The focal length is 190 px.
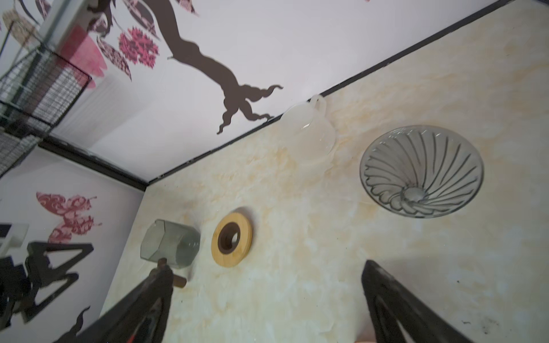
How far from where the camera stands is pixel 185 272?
457mm

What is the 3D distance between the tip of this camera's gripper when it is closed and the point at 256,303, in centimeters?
29.5

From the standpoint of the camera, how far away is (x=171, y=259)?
41.7 cm

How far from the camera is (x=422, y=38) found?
1.352 feet

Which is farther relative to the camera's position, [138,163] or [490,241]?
[138,163]

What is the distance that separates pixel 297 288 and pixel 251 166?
0.28 metres

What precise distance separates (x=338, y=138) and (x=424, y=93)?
15.8 cm

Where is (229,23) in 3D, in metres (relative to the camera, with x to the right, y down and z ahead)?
(-0.077, -0.277, 0.408)

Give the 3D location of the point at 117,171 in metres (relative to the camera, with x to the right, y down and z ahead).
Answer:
(-0.591, 0.032, 0.763)

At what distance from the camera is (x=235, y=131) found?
616 mm

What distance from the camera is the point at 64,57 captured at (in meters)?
0.43

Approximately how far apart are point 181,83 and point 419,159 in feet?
1.75

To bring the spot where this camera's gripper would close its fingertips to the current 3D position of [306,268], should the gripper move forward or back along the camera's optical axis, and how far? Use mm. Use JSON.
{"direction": "forward", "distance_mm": 216}

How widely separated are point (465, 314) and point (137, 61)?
692 millimetres

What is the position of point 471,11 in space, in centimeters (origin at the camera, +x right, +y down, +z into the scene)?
(40.2, -27.6, 37.6)

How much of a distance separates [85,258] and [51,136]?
39.3cm

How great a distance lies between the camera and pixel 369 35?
0.42 meters

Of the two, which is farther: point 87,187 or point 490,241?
point 87,187

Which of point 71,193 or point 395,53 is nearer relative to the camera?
point 395,53

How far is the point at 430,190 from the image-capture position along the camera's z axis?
0.841 ft

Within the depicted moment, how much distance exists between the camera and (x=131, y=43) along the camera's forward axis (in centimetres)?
43.0

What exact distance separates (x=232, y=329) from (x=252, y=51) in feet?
1.73

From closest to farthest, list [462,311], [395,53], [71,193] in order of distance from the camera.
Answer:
[462,311]
[395,53]
[71,193]

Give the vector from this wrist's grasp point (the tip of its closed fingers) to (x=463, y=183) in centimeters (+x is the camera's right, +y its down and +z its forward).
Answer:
(20.8, -3.0, 10.7)

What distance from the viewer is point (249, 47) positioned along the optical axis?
0.44m

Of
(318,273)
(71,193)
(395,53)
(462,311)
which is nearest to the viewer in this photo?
(462,311)

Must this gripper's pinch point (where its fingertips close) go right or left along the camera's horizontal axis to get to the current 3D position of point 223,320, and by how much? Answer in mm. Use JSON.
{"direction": "left", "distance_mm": 76}
